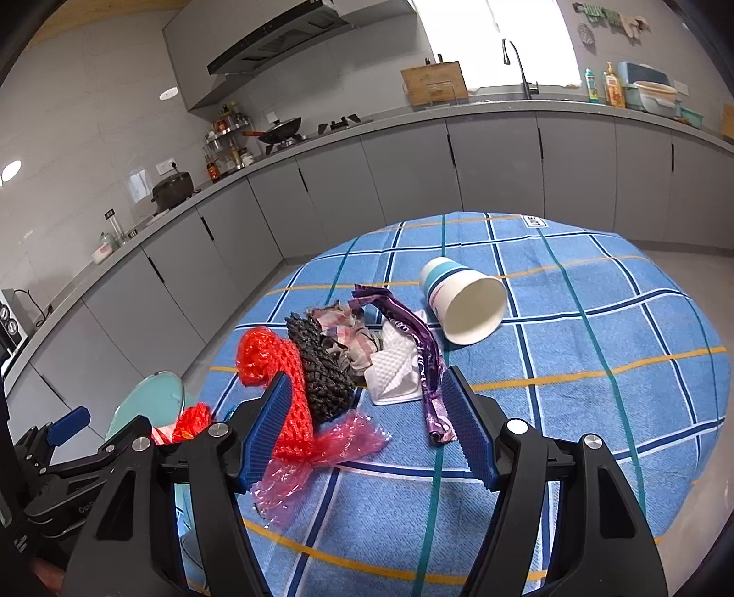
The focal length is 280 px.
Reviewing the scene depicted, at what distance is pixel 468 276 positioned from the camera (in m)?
0.243

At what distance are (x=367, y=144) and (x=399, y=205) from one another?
0.364 meters

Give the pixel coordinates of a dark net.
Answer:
(325,372)

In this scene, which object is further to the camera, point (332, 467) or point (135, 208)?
point (135, 208)

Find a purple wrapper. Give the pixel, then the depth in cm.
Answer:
[415,335], 24.2 cm

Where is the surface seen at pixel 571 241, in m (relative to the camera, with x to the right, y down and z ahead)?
(0.294, -0.085, 0.315)

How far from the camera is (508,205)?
120.1 centimetres

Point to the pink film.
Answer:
(321, 455)

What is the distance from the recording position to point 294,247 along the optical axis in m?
1.865

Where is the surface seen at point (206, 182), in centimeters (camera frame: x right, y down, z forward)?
(-124.5, -94.7, 185.6)

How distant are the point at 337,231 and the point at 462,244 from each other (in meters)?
1.352

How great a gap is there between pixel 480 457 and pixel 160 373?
50.5cm

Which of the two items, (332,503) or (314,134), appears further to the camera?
(314,134)

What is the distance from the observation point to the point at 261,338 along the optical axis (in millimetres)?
288

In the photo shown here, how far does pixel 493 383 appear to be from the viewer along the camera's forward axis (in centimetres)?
21.7

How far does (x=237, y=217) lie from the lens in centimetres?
155.6

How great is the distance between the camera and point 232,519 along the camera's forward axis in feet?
0.140

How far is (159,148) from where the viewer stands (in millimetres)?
1417

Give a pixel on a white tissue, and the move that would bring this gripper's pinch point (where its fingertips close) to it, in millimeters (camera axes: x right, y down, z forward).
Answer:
(392, 372), offset (23, 24, 106)

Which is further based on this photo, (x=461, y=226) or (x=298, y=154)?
(x=298, y=154)

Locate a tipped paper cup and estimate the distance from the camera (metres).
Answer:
(463, 301), 0.239 metres

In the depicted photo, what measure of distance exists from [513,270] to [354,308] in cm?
20.5
